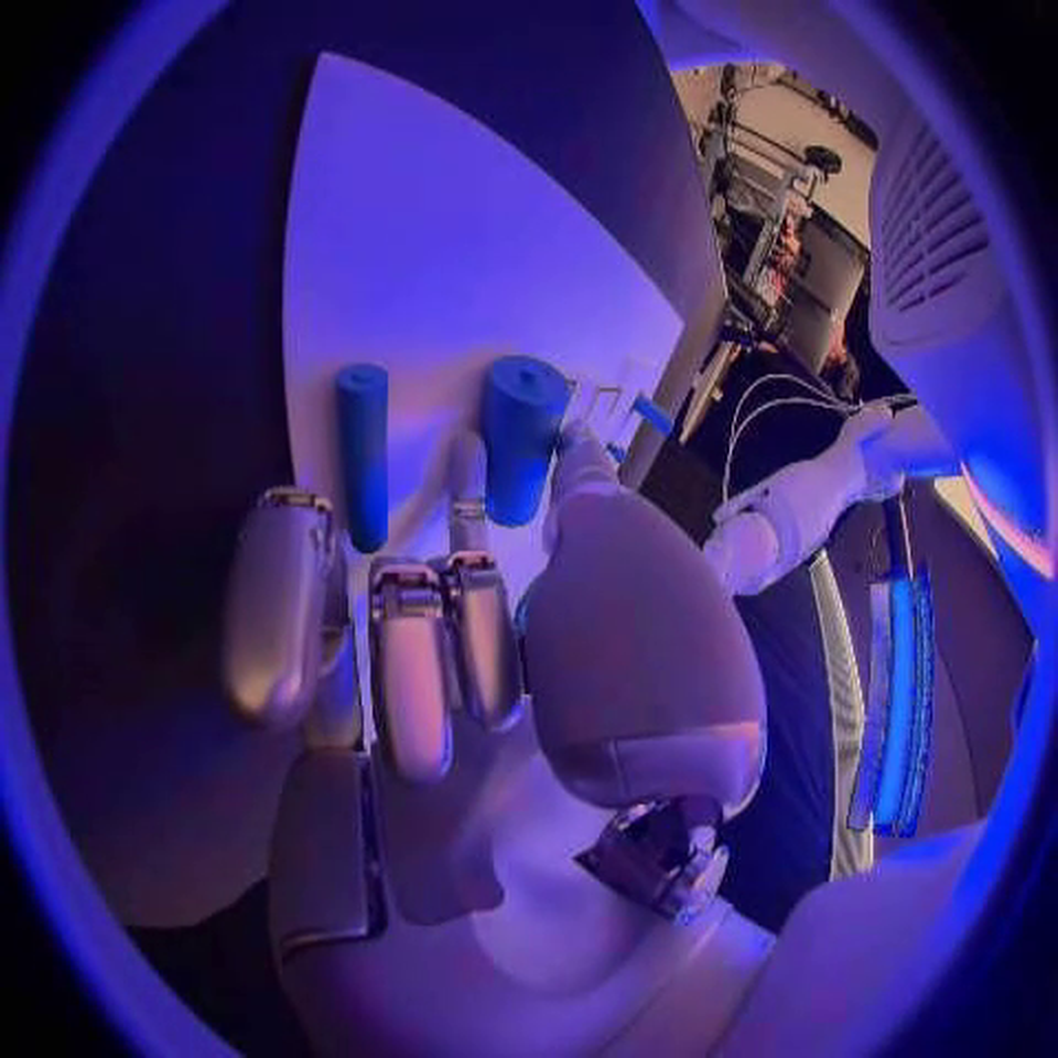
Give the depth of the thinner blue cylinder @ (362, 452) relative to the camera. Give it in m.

About 0.073 m

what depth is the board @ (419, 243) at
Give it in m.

About 0.068 m

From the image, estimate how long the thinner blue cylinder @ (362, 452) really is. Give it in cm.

About 5.0 cm

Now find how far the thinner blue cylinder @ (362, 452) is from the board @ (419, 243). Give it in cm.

About 5.1 cm

